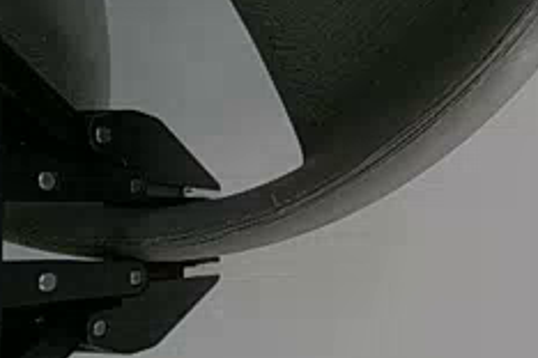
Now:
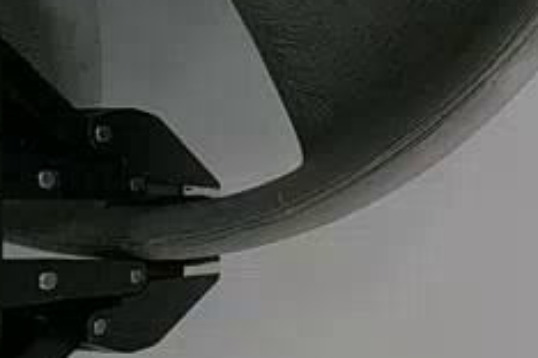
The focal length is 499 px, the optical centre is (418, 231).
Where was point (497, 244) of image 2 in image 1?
[477, 236]
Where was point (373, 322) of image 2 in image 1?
[376, 306]
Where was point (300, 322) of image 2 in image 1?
[314, 310]
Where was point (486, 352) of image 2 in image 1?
[472, 326]
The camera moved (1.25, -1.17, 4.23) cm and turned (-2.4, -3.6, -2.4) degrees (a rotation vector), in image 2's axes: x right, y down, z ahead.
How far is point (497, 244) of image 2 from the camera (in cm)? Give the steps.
Same point in image 1: (477, 236)
Lens distortion: small
With the camera's turn undone = (477, 236) rotated by (2.4, 3.6, 2.4) degrees = (509, 218)
Shift in y = 218 - 244 = -26 px
Pixels from centre = 218 - 231 = -13 px
Depth = (focal length × move down - pixels from centre × move ahead) / shift = (499 × (-1.17) - (-13) × 4.23) / (-26) = (-583.83 - (-54.99)) / (-26) = -528.84 / (-26) = 20.3 cm
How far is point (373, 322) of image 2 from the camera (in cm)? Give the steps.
Same point in image 1: (376, 306)
Lens distortion: small
With the camera's turn undone = (376, 306) rotated by (2.4, 3.6, 2.4) degrees = (405, 283)
Shift in y = 283 - 322 = -39 px
Pixels from centre = 283 - 231 = 52 px
Depth = (focal length × move down - pixels from centre × move ahead) / shift = (499 × (-1.17) - 52 × 4.23) / (-39) = (-583.83 - 219.96) / (-39) = -803.79 / (-39) = 20.6 cm
